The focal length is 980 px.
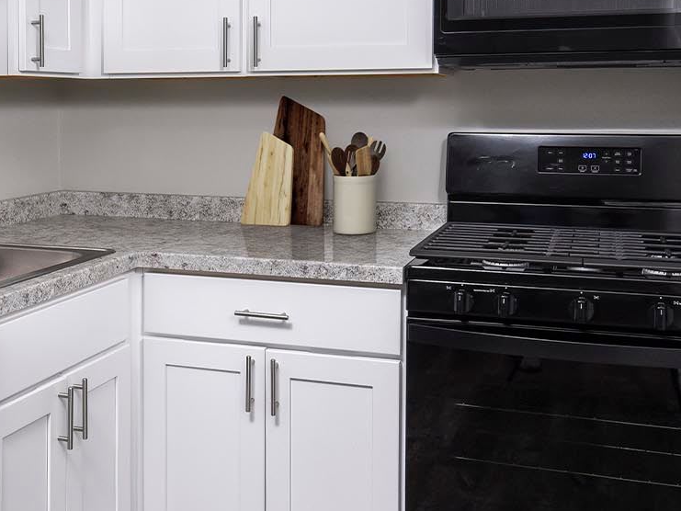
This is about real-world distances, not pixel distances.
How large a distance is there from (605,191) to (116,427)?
4.76 feet

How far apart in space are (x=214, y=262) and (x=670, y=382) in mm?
1064

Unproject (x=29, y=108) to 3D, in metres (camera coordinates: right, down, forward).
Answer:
(-1.02, -0.48, 3.10)

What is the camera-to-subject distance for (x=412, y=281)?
2249 mm

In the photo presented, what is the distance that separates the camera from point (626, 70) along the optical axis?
109 inches

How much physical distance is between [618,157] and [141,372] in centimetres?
141

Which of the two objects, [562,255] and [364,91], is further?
[364,91]

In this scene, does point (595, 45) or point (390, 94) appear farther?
point (390, 94)

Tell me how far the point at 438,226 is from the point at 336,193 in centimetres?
32

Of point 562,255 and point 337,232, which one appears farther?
point 337,232

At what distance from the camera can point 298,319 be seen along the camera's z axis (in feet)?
7.86

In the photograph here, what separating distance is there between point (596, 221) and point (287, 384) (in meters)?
0.98

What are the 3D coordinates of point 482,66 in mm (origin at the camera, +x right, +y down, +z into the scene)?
(368, -503, 2588)

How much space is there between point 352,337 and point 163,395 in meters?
0.53

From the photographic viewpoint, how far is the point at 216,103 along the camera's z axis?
3128 mm

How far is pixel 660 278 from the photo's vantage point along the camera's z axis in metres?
2.12

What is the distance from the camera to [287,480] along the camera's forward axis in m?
2.46

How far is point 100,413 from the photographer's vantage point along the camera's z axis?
234 cm

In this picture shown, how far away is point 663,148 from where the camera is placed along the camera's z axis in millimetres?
2695

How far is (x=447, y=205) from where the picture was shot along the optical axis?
2916mm

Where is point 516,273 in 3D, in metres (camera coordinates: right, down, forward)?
(0.38, 0.03, 2.18)
